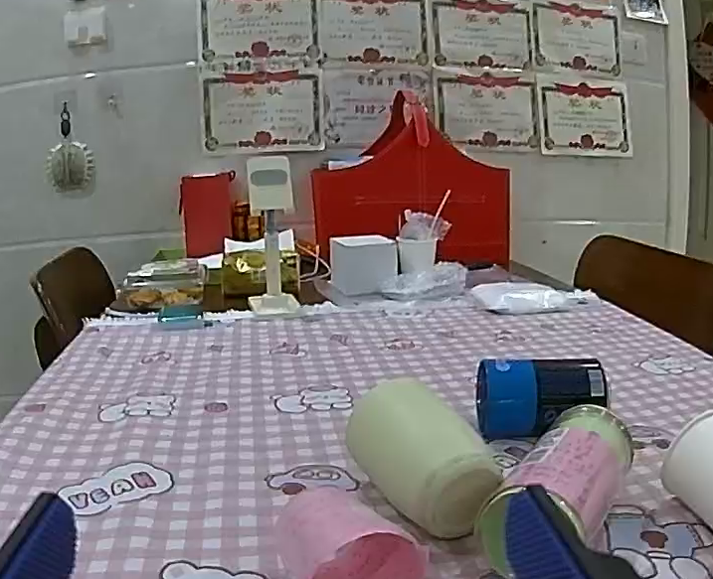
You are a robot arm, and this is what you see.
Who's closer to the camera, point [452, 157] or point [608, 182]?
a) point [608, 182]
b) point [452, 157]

b)

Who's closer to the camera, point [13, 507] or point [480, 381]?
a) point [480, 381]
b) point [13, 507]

b)

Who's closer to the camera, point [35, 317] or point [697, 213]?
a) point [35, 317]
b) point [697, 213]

a)

